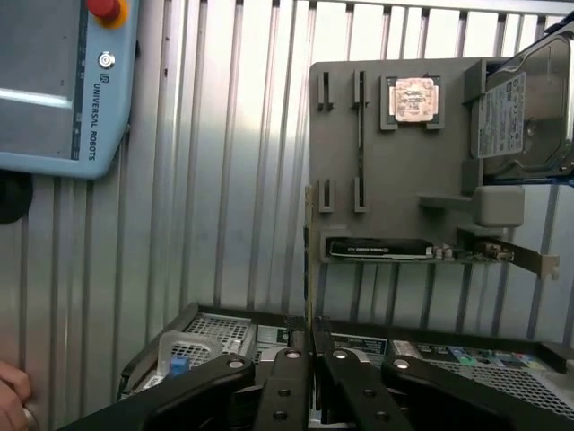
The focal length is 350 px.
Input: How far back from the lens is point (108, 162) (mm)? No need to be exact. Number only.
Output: 373
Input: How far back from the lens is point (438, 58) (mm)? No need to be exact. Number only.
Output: 368
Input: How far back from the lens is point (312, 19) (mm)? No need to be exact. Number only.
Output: 380
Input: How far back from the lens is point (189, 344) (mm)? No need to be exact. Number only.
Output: 274
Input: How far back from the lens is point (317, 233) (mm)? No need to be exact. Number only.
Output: 385
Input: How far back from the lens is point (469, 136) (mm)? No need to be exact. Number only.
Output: 370
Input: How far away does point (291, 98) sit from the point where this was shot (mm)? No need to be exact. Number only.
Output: 386
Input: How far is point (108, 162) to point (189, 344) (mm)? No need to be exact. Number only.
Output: 219
